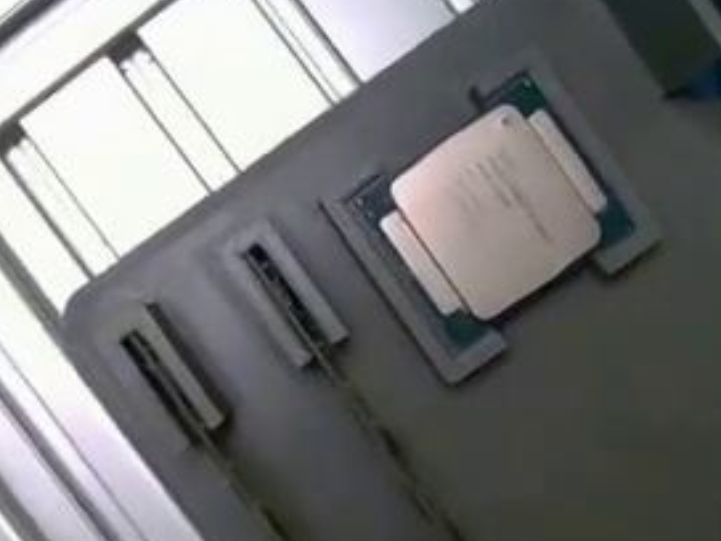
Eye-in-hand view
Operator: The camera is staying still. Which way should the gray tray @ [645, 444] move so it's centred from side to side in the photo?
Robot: left
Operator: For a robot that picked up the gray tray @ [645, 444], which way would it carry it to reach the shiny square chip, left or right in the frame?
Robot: left
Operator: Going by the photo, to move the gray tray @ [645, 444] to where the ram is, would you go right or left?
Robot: left
